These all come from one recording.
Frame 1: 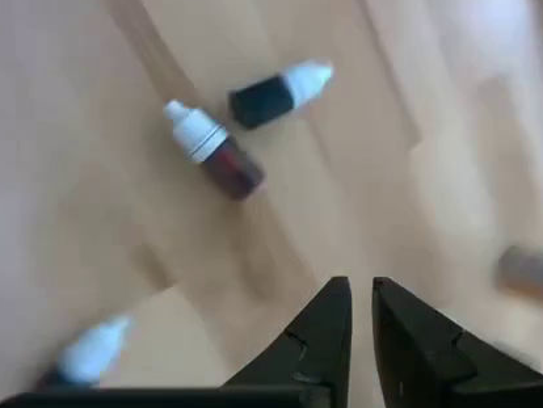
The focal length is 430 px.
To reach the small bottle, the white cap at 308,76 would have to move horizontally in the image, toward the left.
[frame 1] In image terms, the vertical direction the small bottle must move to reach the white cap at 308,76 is up.
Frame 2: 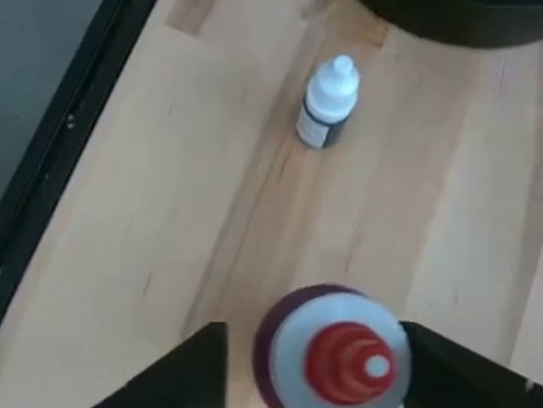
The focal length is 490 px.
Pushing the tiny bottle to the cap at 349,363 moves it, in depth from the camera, closer
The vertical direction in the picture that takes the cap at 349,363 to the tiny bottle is up.
